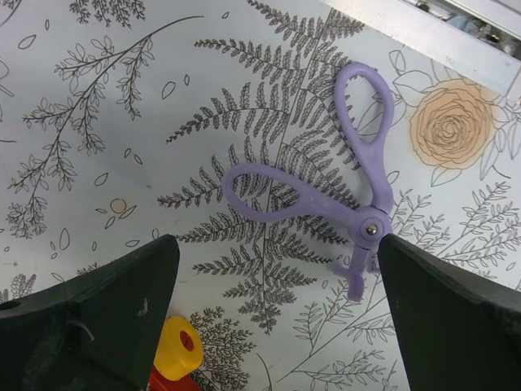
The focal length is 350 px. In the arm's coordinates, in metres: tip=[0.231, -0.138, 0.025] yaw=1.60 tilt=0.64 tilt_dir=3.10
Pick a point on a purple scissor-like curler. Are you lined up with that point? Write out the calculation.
Purple scissor-like curler: at (366, 220)
Where the gripper would land if lowered vertically: (276, 226)
Offset right in the image ≈ 0.041 m
Offset up in the image ≈ 0.005 m
Image right, in the arm's axes = (cos(yaw), sin(yaw)) = (cos(1.60), sin(1.60)) = (-0.029, 1.000)
Image up, in the arm's axes = (-sin(yaw), cos(yaw)) = (-1.000, -0.029)
Move = offset right × image right + offset up × image up = 0.041 × (-0.029, 1.000) + 0.005 × (-1.000, -0.029) = (-0.006, 0.041) m
Target = tip + move = (0.231, -0.138) + (-0.006, 0.041) = (0.225, -0.097) m
Length of the move = √((-0.006)² + 0.041²) = 0.041 m
Lined up (within 0.02 m)? 0.041 ≥ 0.02, so no
